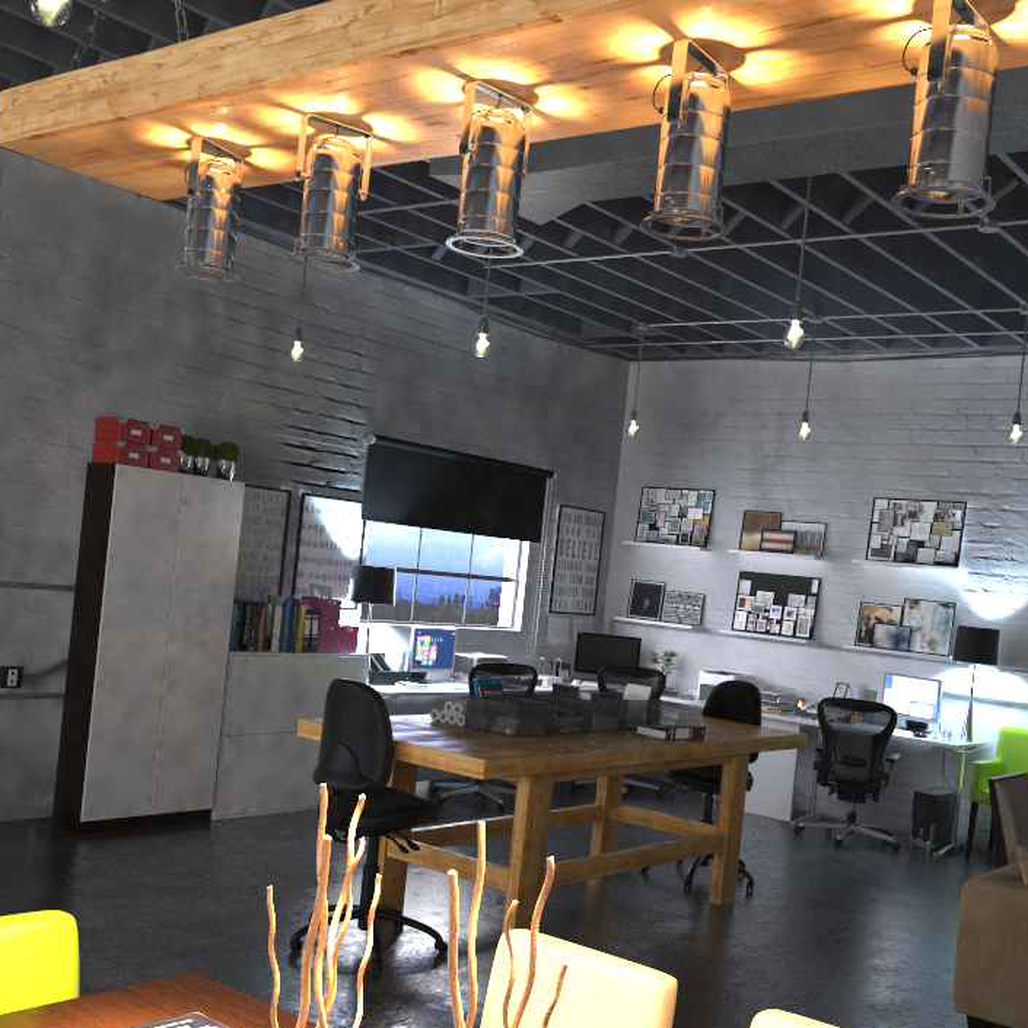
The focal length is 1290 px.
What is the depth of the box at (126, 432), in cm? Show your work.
Opposite edges: (95, 428), (150, 433)
True size: about 31.4 cm
Size in the image = sqrt((150 - 95)^2 + (433 - 428)^2) = 55 px
Distance = focal length * true size / size in the image = 1290 * 31.4 / 55 = 736.5 cm
